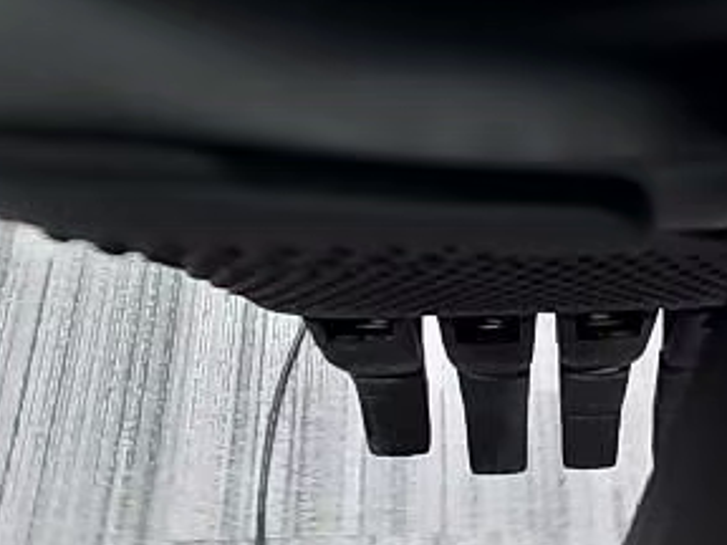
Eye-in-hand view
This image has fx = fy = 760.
What's the distance from my viewpoint to the point at (203, 367)? (in inches) 28.4 in
What depth does the camera see the point at (261, 473) at? (in inches) 26.2 in
Which has the larger depth value, the point at (415, 437) or the point at (650, 155)? the point at (415, 437)
Are the camera and the point at (395, 349) separated by more than 3 in? yes
How far is the point at (256, 251) from where the picture was taken? (in inches) 3.1 in
What depth does the camera see the point at (725, 213) at? (in inches) 2.4 in
